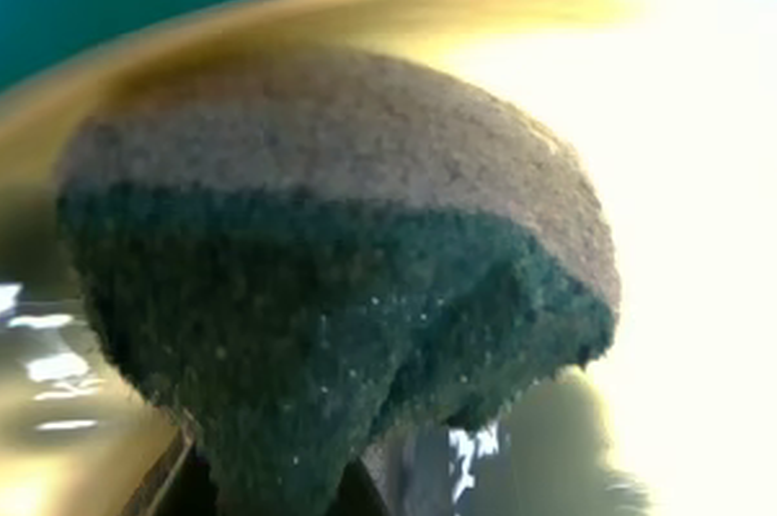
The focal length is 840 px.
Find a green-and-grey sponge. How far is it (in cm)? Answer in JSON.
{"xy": [342, 243], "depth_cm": 6.7}
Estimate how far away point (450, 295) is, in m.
0.069
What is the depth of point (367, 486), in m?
0.076
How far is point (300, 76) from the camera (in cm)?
7.8
